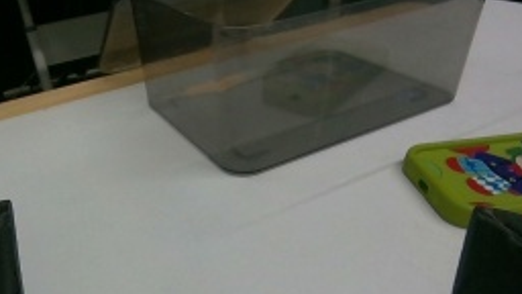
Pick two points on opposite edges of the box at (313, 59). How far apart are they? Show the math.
True size ≈ 25.3 cm
Edge pixels: (145, 81), (469, 39)
Apparent size = √((469 - 145)² + (81 - 39)²) = 327 px
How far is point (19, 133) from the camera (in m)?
0.379
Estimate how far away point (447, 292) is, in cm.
20.9
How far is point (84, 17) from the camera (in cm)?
163.5
